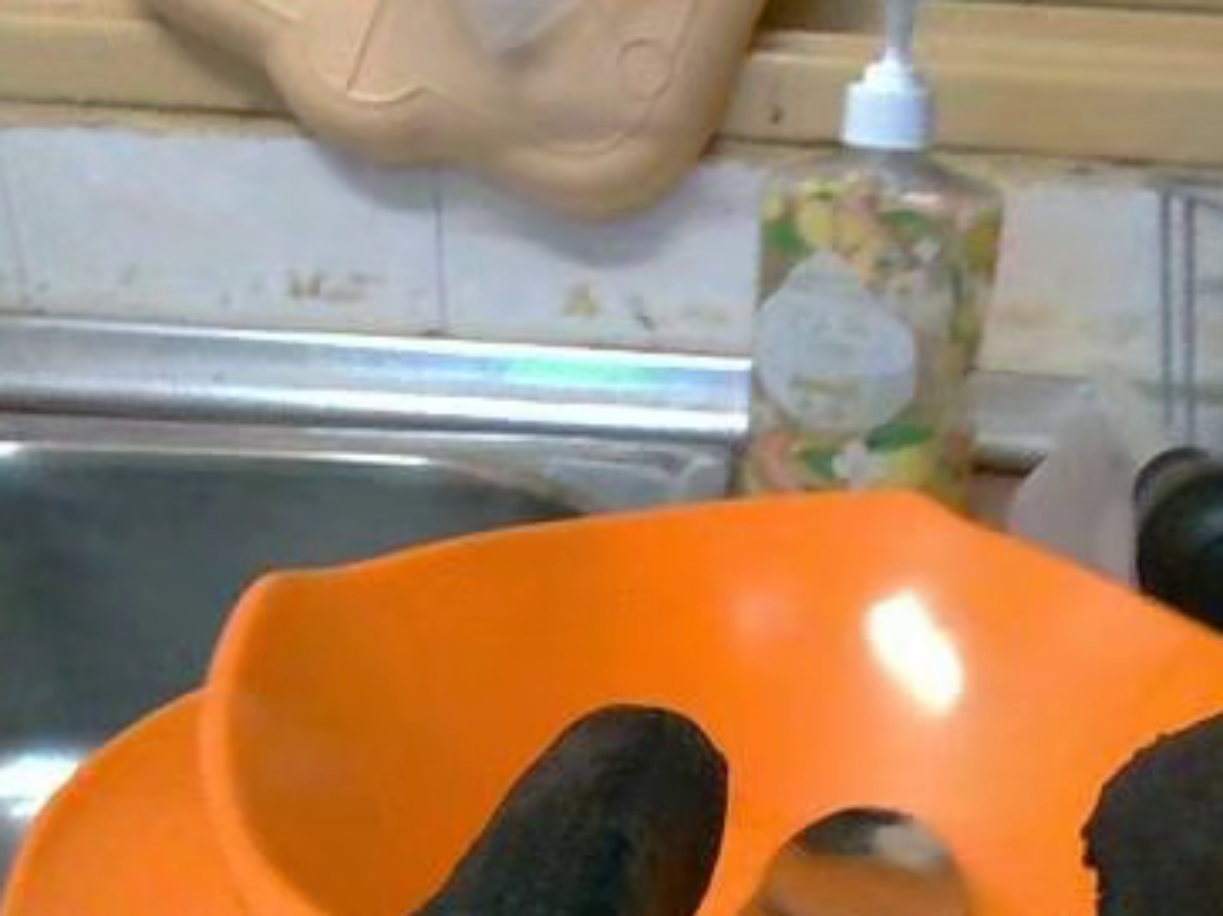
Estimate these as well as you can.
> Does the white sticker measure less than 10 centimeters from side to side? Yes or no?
Yes
